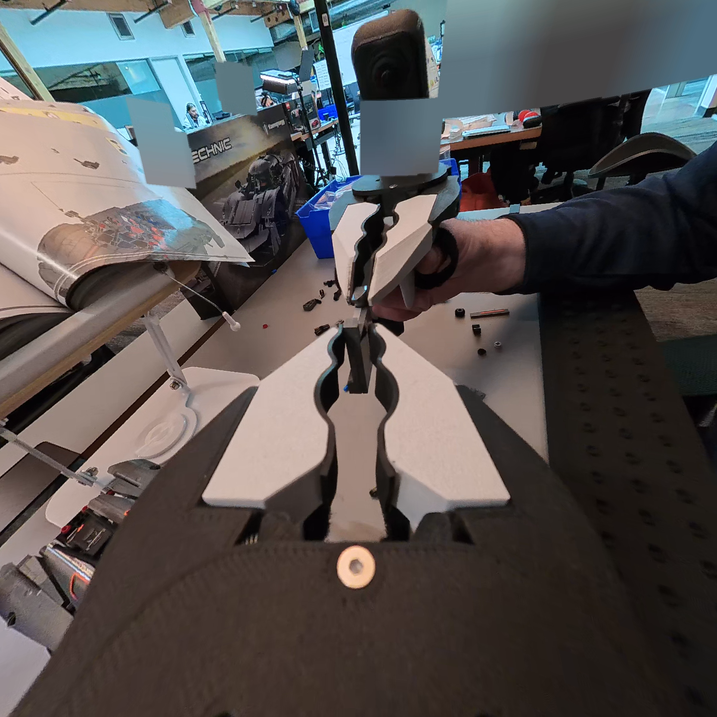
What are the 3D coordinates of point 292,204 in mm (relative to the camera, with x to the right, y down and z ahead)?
(-153, -359, 699)

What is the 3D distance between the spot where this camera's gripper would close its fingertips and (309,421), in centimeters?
7.8

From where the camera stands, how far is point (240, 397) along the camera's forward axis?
0.296ft

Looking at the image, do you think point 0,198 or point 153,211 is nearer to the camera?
point 0,198

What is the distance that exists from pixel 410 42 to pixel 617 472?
1.028ft

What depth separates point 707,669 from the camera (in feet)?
0.484

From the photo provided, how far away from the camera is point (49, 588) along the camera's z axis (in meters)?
0.199

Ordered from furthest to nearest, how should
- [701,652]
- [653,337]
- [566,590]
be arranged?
1. [653,337]
2. [701,652]
3. [566,590]

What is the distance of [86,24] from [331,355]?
25.540 ft

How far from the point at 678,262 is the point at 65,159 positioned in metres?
0.611

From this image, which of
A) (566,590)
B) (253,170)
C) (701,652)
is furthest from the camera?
(253,170)

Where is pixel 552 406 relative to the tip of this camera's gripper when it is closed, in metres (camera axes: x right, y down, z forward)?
(0.178, 0.060, 0.124)

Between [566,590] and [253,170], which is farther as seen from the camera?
[253,170]

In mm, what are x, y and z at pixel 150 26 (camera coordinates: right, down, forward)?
(-3426, -5467, 4951)

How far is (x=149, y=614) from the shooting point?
44 millimetres

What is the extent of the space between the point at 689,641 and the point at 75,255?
0.448 meters

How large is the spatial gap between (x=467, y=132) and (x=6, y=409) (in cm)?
177.9

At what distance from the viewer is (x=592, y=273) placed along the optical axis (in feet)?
1.099

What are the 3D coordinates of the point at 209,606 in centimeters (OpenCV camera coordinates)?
(-2.2, 3.7, 4.5)

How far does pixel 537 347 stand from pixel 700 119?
4450mm

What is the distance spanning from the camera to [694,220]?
296 mm

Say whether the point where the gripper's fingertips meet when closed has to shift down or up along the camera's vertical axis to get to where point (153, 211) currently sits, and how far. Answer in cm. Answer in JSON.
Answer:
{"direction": "up", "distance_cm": 13.4}

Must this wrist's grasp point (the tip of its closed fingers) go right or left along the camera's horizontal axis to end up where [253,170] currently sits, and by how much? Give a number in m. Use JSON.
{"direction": "left", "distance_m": 0.202}

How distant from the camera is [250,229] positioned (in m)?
0.585

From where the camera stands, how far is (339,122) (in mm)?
1369

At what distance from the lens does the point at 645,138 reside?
0.446 metres

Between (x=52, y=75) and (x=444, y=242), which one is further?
(x=52, y=75)
